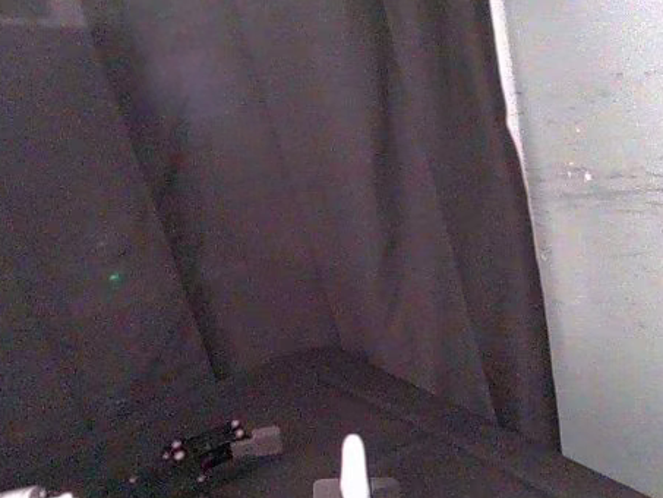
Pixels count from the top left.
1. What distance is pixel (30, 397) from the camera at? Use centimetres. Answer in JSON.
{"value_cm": 69.9}
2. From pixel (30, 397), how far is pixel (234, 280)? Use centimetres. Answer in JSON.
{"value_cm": 29.5}
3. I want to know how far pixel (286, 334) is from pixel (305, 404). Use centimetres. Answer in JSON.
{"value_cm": 16.8}
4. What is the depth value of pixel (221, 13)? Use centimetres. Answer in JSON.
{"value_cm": 72.0}
